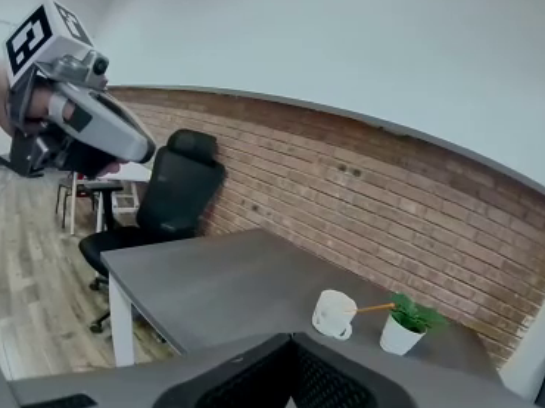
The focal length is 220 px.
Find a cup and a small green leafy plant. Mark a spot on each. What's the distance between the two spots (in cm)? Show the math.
Cup: at (335, 310), depth ≈ 52.0 cm
Small green leafy plant: at (413, 317), depth ≈ 51.3 cm
Offset in the image plane ≈ 20.8 cm
Depth offset = 52.0 − 51.3 = 0.7 cm
Total distance = √(offset in the image plane² + depth offset²) = √(20.8² + 0.7²) = 20.8 cm
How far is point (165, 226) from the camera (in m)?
0.86
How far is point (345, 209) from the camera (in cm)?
103.0
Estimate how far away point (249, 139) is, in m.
1.22
